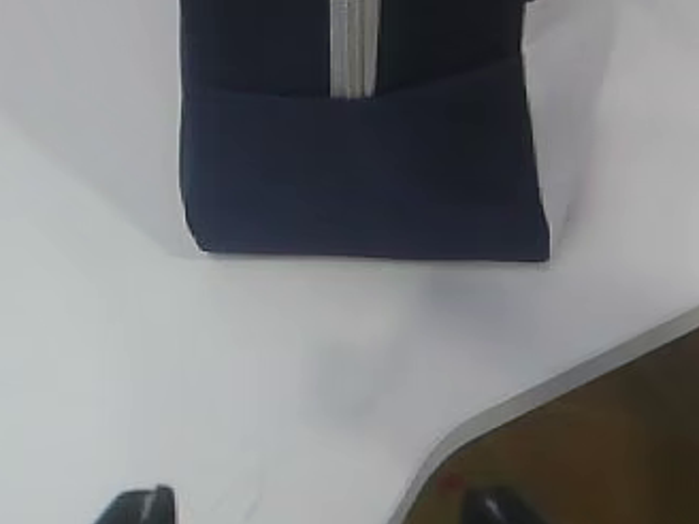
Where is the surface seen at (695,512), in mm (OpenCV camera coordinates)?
(365, 265, 1129)

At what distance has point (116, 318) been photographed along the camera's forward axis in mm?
358

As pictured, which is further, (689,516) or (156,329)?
(689,516)

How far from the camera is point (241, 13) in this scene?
1.029ft

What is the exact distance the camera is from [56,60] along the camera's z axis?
44.2cm

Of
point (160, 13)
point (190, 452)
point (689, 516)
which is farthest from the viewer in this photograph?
point (689, 516)

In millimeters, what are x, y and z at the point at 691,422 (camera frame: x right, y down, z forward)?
(381, 180, 1193)

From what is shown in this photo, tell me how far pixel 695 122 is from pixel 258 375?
19.2 cm

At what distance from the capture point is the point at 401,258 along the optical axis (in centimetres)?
35.6

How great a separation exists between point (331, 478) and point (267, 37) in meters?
0.136

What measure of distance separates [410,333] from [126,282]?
10.2cm

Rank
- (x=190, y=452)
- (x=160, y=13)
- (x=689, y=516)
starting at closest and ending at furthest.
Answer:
(x=190, y=452), (x=160, y=13), (x=689, y=516)

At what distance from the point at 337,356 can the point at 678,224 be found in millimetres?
129

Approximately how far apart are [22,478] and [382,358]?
120mm

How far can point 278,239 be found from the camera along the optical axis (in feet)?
1.158

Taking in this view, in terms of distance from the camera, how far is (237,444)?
32.5 cm

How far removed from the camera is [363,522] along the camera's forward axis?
1.006ft

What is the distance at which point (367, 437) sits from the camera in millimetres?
324

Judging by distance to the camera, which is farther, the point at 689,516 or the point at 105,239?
the point at 689,516

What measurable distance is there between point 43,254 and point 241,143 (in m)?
0.088

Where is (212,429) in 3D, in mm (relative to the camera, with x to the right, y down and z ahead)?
(-44, 53, 329)

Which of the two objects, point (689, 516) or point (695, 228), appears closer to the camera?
point (695, 228)

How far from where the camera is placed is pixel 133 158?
405 millimetres
